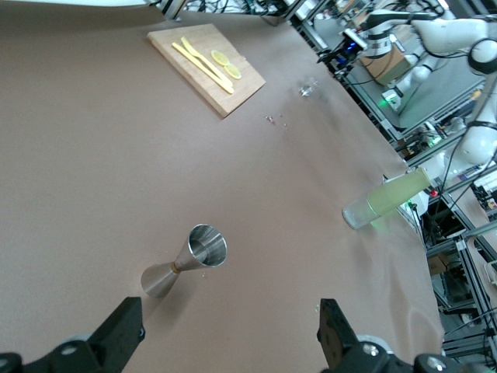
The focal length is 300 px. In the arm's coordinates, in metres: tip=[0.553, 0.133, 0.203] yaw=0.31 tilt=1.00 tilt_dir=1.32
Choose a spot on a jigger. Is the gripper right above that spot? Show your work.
Jigger: pixel (204, 248)
Spot straight below the gripper: (101, 367)
Error right in the picture ≈ 0.048 m
Error up in the picture ≈ 0.105 m
Picture right, in the arm's axes = (cos(yaw), sin(yaw)) = (cos(0.31), sin(0.31)) = (0.952, 0.305)
Picture up, in the arm's axes = (-sin(yaw), cos(yaw)) = (-0.305, 0.952)
Move = error right × picture right + error up × picture up = 0.048 × (0.952, 0.305) + 0.105 × (-0.305, 0.952) = (0.014, 0.115) m
Target = tip + move = (0.553, 0.133) + (0.014, 0.115) = (0.567, 0.248) m
Length of the move = √(0.014² + 0.115²) = 0.116 m
Lined up (within 0.02 m)? 0.116 ≥ 0.02, so no
